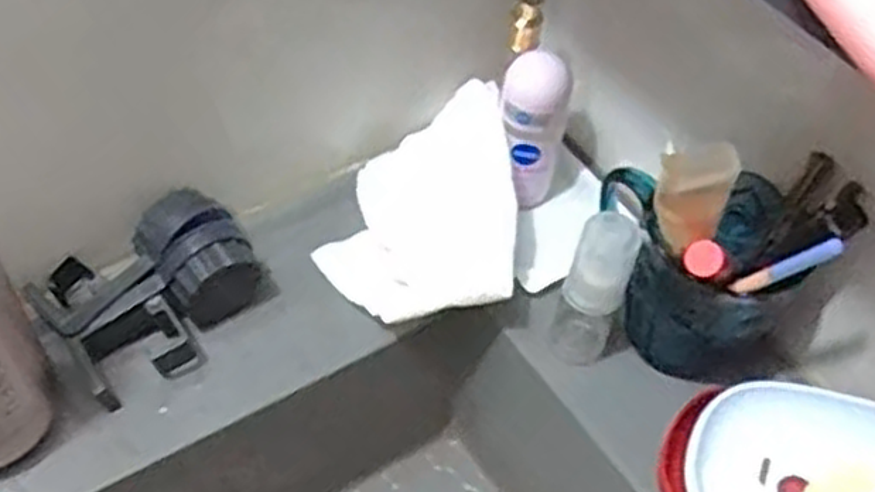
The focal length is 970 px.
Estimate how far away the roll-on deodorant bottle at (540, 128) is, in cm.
56.9
